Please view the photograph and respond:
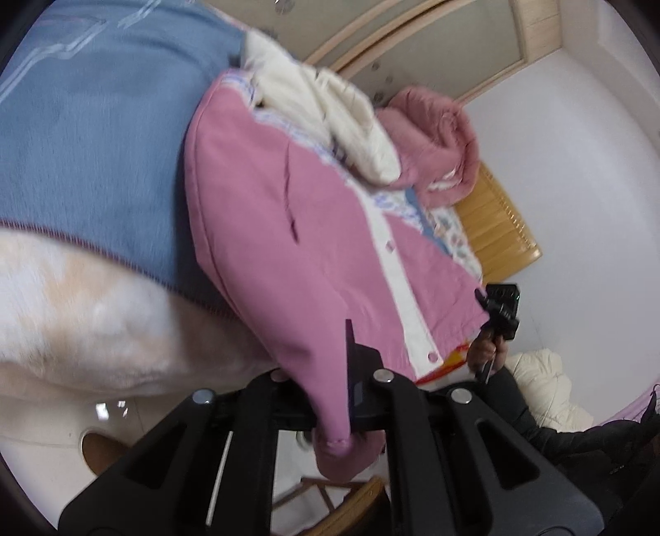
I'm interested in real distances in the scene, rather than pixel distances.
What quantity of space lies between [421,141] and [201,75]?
3.570 feet

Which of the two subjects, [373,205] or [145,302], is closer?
[145,302]

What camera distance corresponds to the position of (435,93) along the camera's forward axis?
40.04 inches

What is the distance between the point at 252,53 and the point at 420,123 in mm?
1041

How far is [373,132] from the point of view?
0.39m

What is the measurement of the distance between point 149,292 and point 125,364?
0.04 metres

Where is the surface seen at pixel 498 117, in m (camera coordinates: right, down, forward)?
(1.207, -1.045, 1.298)

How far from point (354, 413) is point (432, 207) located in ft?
4.09

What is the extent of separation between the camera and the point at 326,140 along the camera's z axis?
33.0 centimetres

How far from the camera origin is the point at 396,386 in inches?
3.02

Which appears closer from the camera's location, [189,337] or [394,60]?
[189,337]

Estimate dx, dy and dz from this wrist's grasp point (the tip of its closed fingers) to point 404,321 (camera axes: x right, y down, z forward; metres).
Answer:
(0.084, 0.031, 0.140)

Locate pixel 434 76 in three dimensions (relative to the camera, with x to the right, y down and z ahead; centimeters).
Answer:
(67.4, -120.7, 121.7)

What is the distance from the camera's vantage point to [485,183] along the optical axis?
1.34 metres

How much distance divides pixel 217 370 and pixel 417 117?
132.0cm

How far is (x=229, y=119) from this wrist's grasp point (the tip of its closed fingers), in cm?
15.1

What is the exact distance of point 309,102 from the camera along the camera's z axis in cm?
29.6

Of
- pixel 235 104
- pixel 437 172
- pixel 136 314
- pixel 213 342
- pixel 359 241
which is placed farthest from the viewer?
pixel 437 172

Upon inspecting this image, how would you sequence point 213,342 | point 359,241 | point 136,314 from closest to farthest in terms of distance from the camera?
point 136,314 → point 213,342 → point 359,241

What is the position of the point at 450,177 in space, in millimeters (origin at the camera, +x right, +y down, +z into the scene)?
(643, -454, 1196)

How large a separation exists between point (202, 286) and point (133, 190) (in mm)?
63

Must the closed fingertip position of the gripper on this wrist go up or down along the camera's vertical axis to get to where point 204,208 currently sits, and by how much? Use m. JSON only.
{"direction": "up", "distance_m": 0.059}

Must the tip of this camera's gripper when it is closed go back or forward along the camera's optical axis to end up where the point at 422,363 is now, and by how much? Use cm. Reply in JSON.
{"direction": "forward", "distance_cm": 12.1}

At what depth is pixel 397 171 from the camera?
467mm

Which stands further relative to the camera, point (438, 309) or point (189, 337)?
point (438, 309)

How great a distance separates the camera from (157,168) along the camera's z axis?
0.11 metres

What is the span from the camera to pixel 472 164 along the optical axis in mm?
1194
